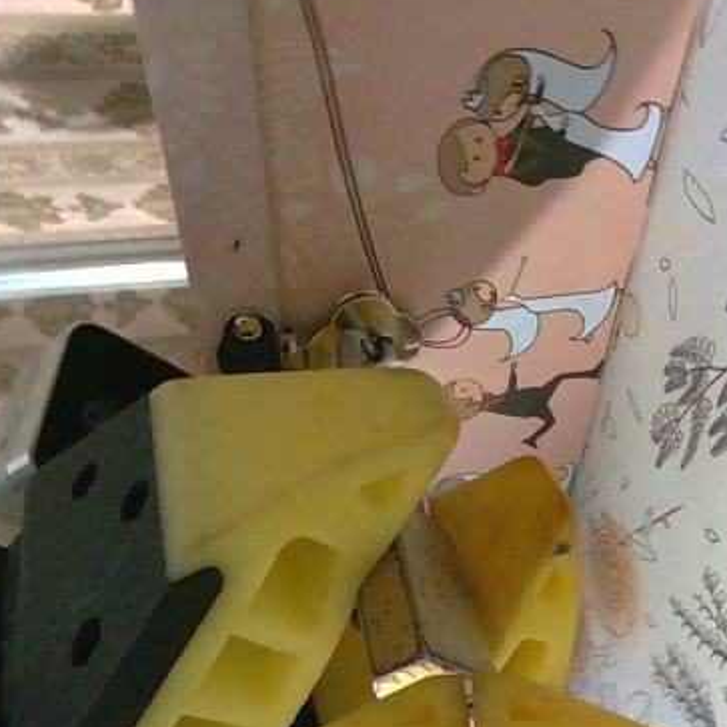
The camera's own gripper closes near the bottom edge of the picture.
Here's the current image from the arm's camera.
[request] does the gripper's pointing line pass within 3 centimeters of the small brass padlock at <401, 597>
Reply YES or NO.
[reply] YES.
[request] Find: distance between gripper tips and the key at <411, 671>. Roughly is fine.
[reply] 1 centimeter away.
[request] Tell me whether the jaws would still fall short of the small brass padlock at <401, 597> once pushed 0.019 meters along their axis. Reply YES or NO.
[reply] NO.
